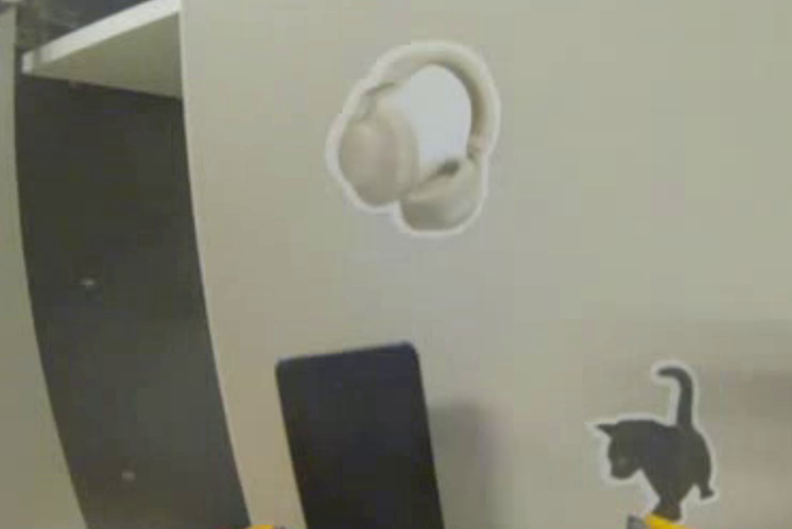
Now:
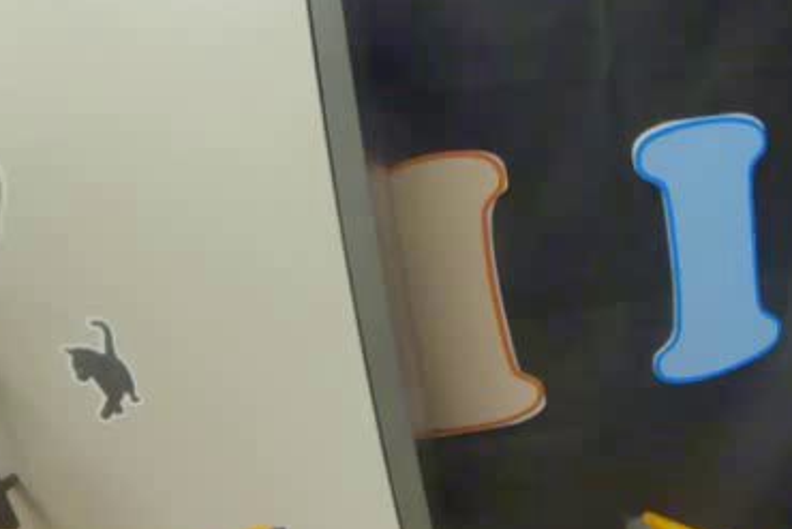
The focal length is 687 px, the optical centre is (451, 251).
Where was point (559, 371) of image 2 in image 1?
out of view
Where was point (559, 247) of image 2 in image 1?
out of view
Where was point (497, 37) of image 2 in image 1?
out of view
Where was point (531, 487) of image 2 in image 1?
out of view
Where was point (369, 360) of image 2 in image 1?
out of view
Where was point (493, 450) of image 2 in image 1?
out of view
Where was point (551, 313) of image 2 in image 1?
out of view
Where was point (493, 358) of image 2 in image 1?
out of view
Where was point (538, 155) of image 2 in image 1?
out of view
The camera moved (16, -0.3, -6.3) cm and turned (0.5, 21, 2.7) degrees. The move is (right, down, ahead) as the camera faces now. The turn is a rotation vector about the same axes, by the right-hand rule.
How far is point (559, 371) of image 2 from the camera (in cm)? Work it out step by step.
Match in image 1: out of view, so can't triangulate
Depth by eye ≈ 64.7 cm
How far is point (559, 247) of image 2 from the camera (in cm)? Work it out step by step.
Match in image 1: out of view, so can't triangulate
Depth by eye ≈ 62.9 cm
